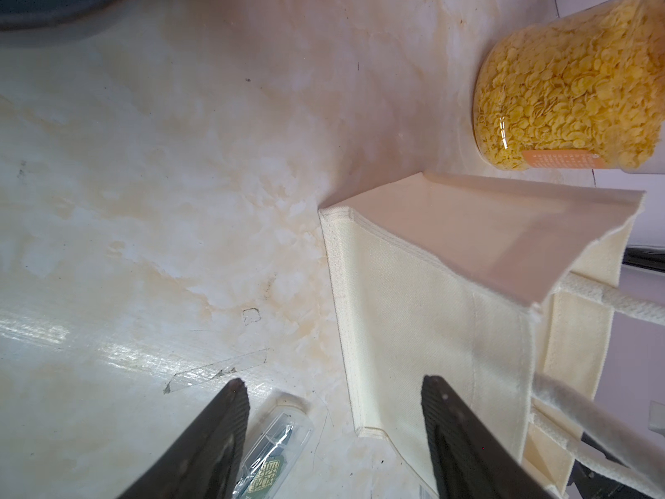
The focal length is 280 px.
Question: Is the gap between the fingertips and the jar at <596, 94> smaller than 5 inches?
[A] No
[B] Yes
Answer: A

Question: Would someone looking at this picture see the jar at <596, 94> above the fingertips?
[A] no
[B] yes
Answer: B

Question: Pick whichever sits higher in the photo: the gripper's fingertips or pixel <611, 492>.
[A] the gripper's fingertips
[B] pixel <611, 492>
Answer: A

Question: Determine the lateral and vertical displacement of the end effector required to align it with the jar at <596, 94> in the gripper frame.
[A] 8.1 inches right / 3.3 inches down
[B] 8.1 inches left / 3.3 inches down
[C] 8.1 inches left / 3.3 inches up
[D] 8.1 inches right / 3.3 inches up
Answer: D

